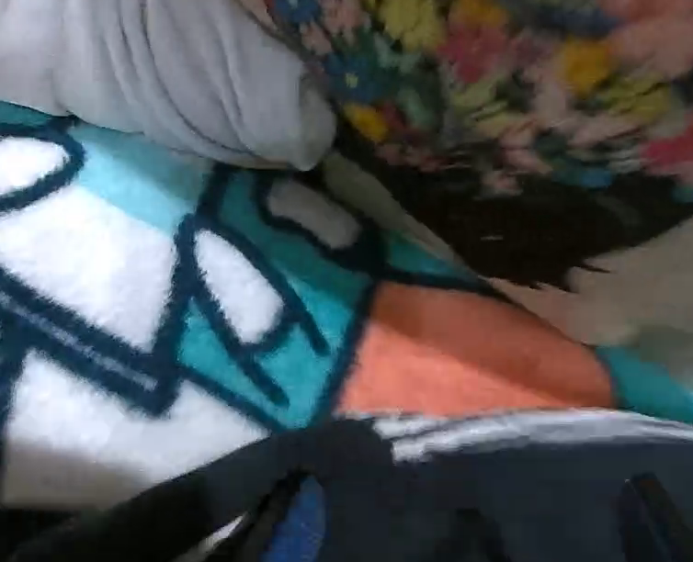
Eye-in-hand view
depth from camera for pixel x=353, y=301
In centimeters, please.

20.3 cm

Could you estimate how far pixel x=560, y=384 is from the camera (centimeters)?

23.0 cm

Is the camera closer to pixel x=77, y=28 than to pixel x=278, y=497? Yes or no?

No

